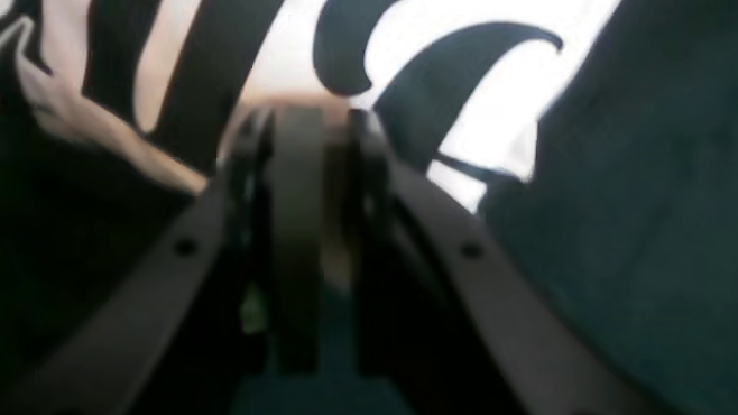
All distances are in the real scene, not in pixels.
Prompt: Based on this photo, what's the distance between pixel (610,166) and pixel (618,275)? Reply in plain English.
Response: That's roughly 2.8 cm.

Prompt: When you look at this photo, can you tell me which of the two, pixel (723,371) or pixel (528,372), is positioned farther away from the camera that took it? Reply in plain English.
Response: That's pixel (723,371).

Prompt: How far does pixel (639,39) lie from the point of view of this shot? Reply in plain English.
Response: It's roughly 14.4 cm from the lens.

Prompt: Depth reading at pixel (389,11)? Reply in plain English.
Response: I'd say 14.5 cm.

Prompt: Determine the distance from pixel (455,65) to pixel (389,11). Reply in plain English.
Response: Approximately 2.0 cm.

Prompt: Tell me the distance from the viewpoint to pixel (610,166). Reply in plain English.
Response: Roughly 15.1 cm from the viewpoint.

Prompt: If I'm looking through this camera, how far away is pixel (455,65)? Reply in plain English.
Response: It's roughly 14.7 cm from the lens.

